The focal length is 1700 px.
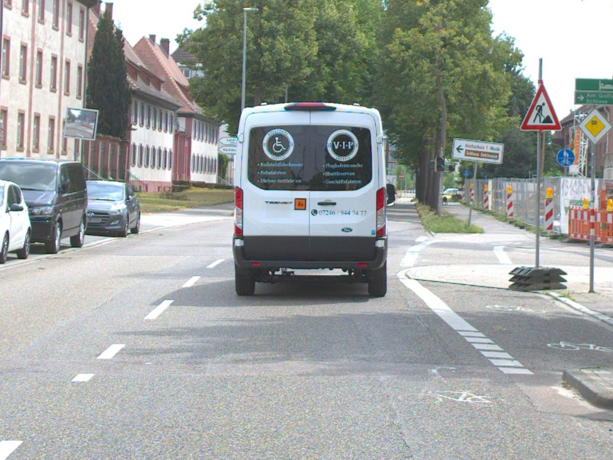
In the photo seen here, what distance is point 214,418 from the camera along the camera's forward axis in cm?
1092

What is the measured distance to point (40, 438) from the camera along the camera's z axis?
32.5 feet

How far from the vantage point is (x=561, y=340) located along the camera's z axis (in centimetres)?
1744

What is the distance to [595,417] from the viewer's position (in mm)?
11568

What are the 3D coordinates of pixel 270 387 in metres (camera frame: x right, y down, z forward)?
(-0.26, 1.16, 12.60)

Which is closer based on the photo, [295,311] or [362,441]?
[362,441]

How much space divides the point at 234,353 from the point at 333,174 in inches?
250

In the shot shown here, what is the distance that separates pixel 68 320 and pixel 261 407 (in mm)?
7160

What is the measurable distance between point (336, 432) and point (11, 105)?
69914 mm

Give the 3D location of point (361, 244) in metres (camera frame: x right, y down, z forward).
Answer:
(0.68, 0.18, 20.97)

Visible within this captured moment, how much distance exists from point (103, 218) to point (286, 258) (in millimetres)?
24775

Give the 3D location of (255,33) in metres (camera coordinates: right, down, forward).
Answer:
(-2.22, -8.53, 74.30)

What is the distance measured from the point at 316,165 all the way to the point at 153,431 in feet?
35.8

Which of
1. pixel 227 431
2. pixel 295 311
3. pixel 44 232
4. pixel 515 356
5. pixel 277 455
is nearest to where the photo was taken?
pixel 277 455

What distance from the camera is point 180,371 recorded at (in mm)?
13742

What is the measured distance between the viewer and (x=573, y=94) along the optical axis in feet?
85.9

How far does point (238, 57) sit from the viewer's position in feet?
253

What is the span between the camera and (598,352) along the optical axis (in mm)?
16346

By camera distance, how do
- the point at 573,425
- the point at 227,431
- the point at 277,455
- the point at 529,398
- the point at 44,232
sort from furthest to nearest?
the point at 44,232 > the point at 529,398 > the point at 573,425 > the point at 227,431 > the point at 277,455

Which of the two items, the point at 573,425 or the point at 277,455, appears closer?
the point at 277,455

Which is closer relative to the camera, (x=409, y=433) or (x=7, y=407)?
(x=409, y=433)

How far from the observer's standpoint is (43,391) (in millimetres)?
12242

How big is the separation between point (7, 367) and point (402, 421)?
406cm
